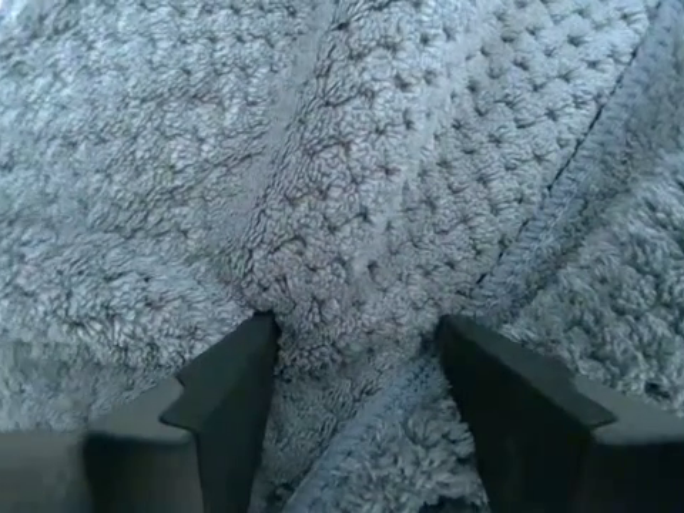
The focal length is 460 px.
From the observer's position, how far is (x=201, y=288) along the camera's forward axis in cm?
10.6

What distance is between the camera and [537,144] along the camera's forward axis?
11.6cm

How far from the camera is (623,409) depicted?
0.065 m

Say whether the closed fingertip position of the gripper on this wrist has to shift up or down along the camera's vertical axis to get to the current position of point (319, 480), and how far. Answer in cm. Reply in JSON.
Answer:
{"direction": "down", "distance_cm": 3.1}

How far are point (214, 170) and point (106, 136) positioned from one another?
0.088 ft

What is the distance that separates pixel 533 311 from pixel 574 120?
0.049 m

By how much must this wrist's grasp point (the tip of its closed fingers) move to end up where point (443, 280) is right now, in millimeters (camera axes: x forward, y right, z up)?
(3, 20, 15)

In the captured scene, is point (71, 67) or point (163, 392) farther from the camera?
point (71, 67)

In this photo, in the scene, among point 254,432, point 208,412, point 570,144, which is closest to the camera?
point 208,412

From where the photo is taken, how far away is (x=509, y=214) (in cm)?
11.4

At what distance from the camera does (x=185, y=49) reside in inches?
4.31

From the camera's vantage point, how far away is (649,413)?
2.52 inches

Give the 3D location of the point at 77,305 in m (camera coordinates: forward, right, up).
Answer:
(0.097, -0.057, -0.011)

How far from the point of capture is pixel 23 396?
0.321 feet

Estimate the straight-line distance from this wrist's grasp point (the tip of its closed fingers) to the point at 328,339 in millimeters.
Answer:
8

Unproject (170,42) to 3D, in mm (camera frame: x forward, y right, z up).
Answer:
(109, -41, 52)

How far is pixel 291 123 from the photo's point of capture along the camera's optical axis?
0.108 metres

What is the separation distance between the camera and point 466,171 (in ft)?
0.372

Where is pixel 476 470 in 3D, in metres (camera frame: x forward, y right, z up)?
(0.091, 0.026, -0.042)

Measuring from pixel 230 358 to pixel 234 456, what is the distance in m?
0.016

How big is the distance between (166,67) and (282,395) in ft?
0.273

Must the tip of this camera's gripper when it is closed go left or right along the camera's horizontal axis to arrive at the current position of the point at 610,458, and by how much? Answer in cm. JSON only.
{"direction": "right", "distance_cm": 2.7}

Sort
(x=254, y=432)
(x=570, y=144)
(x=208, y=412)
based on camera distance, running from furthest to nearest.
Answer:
(x=570, y=144)
(x=254, y=432)
(x=208, y=412)

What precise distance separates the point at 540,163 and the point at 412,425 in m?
0.070

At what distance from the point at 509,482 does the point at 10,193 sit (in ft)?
0.395

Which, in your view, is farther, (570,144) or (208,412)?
(570,144)
